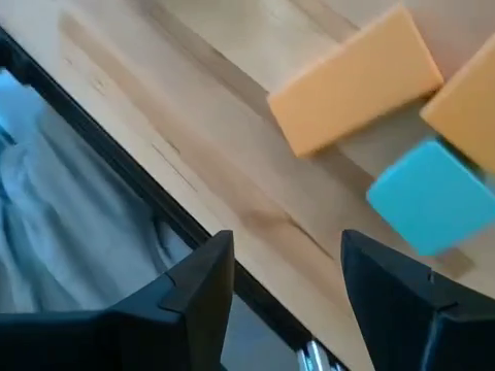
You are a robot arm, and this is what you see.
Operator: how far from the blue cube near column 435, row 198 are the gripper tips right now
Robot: 51 mm.
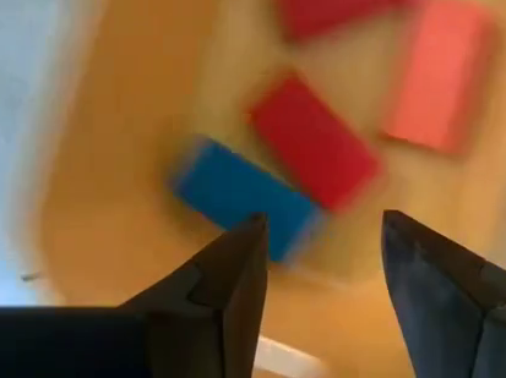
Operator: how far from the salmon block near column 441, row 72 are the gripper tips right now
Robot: 86 mm.
